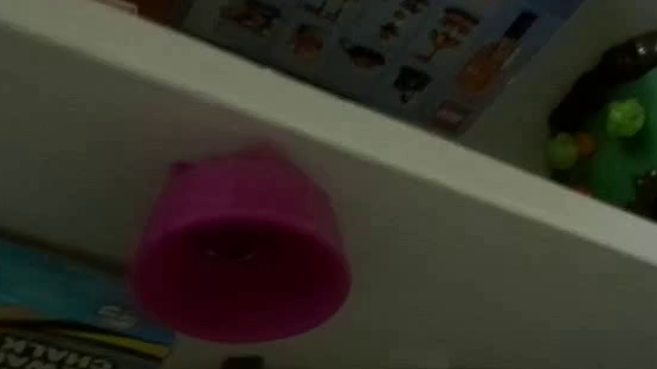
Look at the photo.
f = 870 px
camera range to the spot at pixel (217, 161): 249 millimeters
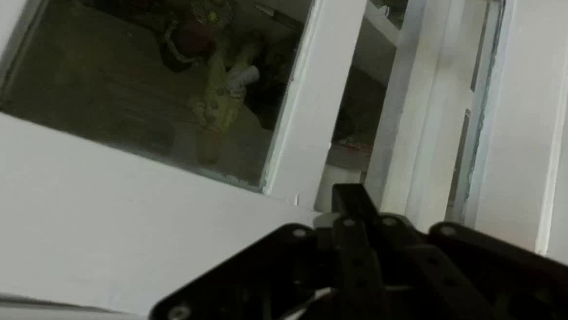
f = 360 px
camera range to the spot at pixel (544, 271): 98 millimeters
